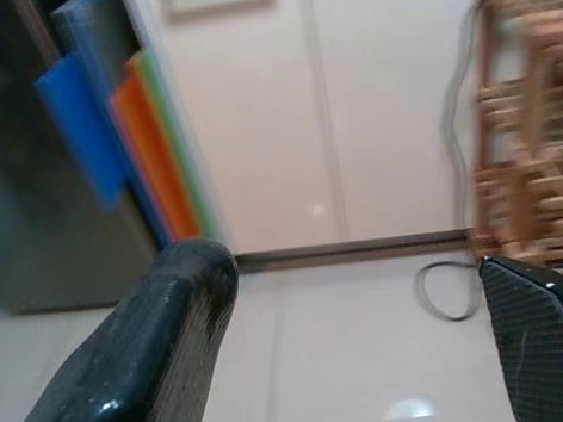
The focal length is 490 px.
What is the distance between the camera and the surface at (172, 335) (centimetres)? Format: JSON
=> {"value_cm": 7}
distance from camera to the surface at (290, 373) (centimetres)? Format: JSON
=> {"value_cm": 99}
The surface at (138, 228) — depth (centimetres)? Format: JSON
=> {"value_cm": 109}
